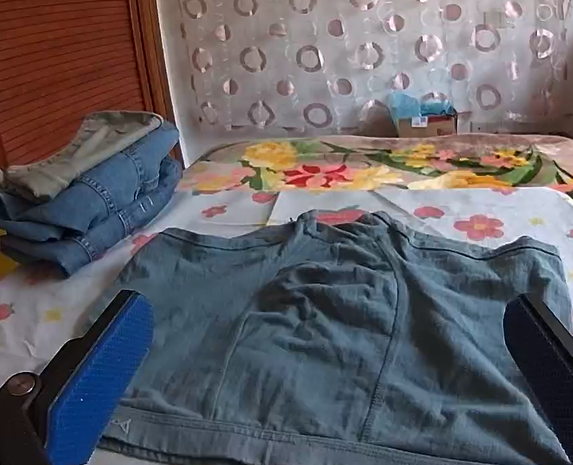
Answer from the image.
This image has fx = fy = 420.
Is distance camera to pixel (450, 229) smaller than 0.72 feet? Return a boolean.
False
Not the pixel distance, the real one: how far is pixel (262, 63) from pixel (474, 137)? Round it. Write numbers in words.
Four feet.
Estimate, in the real 3D scene, the distance from pixel (450, 229) to pixel (299, 175). Round it. Write numbers in words.
Three feet.
Where along the depth axis is pixel (474, 137), counting from the camera? Round it. Write numbers in words.
Five feet.
For this image, determine the depth of pixel (569, 282). Round it. Write numbers in words.
One foot.
Quick sanity check: pixel (262, 63) more than 6 feet out from the camera? Return a boolean.
True
